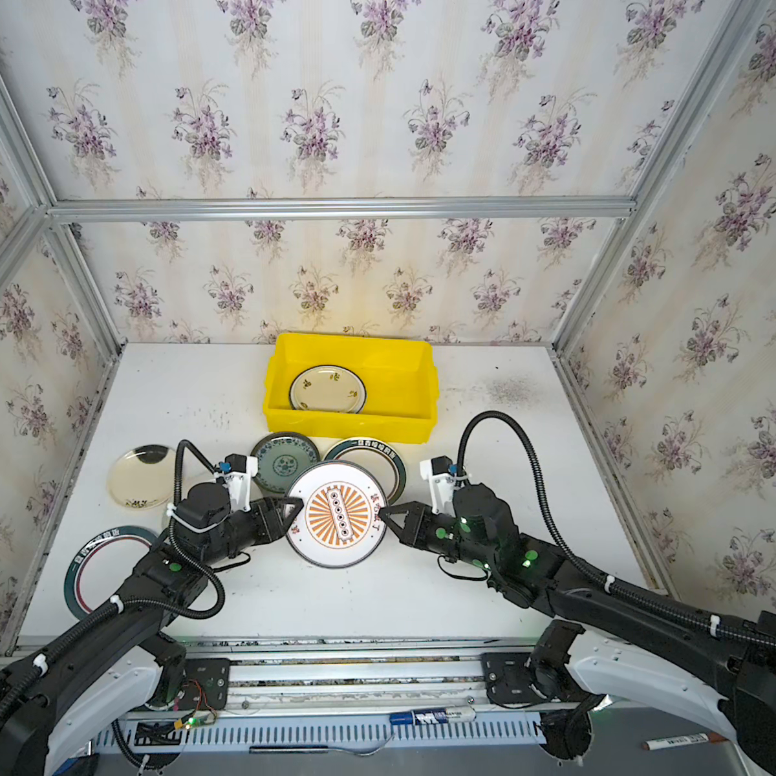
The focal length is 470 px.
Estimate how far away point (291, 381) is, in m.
1.130
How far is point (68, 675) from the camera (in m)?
0.449
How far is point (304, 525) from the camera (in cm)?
79.1
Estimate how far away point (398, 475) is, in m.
0.979
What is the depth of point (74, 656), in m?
0.466
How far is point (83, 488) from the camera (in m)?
0.974
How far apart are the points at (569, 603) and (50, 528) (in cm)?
93.4
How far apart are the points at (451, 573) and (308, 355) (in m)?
0.642
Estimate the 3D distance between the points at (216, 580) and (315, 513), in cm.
22.2
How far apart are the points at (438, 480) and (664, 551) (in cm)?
56.0
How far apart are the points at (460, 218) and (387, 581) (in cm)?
78.4
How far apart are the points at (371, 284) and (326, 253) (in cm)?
13.8
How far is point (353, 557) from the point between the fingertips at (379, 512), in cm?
8.5
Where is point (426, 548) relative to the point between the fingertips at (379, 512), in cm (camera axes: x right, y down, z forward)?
6.2, 3.5, -7.5
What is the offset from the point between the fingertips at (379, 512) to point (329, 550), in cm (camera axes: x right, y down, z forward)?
-8.4, 5.9, -1.5
